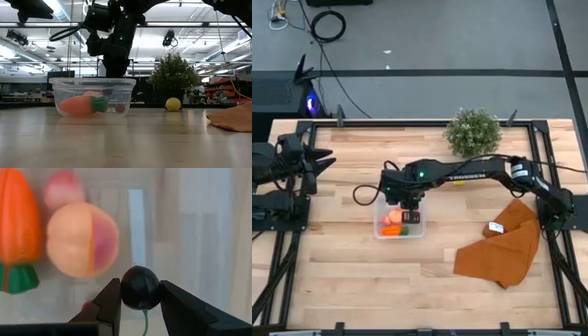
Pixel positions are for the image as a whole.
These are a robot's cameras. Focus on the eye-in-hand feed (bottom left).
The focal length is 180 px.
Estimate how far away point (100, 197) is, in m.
0.15
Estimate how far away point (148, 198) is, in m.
0.15
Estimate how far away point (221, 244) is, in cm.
16.1
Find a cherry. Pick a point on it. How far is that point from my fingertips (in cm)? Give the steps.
Where the fingertips would meet: pixel (138, 287), depth ≈ 10.9 cm
Cherry: pixel (140, 287), depth ≈ 9.6 cm
Forward = object depth − fingertip depth = 9.6 − 10.9 = -1.3 cm
Right of the fingertips ≈ 0.0 cm
Down from the fingertips ≈ -0.2 cm
Straight-line distance = √(forward² + right² + down²) = √((-1.3)² + 0.0² + (-0.2)²) = 1.3 cm
